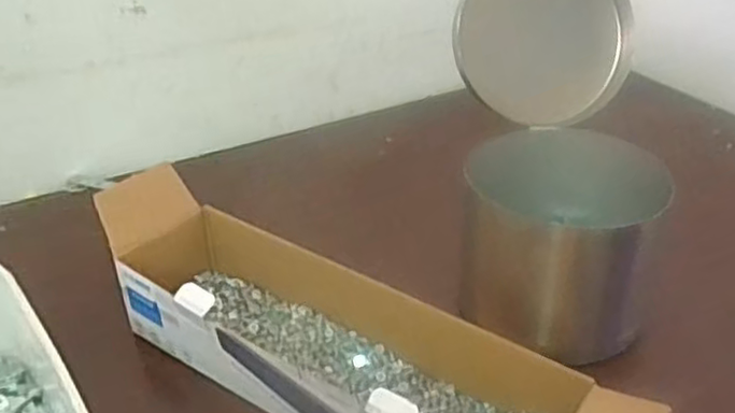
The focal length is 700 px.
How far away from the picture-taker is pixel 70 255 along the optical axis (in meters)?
0.712

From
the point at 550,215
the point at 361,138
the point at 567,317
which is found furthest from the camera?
the point at 361,138

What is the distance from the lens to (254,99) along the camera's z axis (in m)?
0.826

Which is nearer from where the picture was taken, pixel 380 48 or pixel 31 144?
pixel 31 144

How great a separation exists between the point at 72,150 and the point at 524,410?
21.01 inches

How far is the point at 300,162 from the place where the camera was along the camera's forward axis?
2.696ft

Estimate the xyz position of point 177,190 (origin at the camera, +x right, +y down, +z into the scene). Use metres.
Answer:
(-0.146, -0.013, 0.577)

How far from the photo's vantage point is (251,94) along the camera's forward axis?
0.821 metres

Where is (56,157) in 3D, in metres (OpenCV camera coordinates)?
(-0.307, -0.051, 0.752)

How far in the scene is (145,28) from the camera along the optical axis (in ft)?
2.392

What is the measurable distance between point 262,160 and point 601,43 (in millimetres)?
407

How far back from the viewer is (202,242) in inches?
23.02

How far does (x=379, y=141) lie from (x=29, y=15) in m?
0.360

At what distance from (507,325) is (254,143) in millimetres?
405

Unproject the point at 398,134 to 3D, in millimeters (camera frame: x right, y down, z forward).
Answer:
(39, -83, 809)

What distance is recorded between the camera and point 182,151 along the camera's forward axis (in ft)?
2.645

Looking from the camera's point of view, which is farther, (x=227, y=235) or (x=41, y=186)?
(x=41, y=186)

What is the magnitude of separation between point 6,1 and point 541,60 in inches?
18.64

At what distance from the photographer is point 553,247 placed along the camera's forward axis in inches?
19.32

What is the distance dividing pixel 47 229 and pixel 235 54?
25.7 cm

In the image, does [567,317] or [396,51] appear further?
[396,51]

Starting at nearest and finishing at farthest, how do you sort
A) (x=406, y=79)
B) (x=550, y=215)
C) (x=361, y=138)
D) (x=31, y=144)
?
1. (x=550, y=215)
2. (x=31, y=144)
3. (x=361, y=138)
4. (x=406, y=79)

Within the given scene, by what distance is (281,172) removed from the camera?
82.1cm
